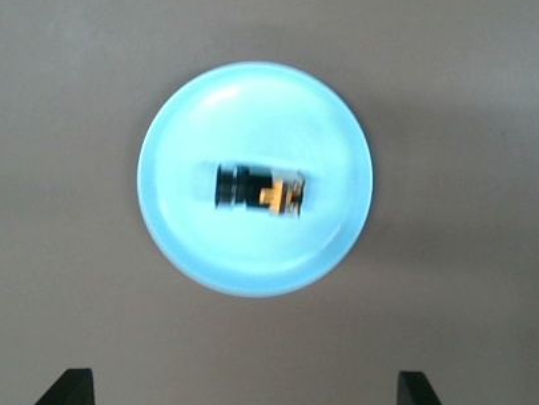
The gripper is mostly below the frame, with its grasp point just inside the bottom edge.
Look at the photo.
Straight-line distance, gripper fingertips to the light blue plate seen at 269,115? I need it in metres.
The separation between the fingertips and the light blue plate seen at 269,115 measures 0.276 metres.
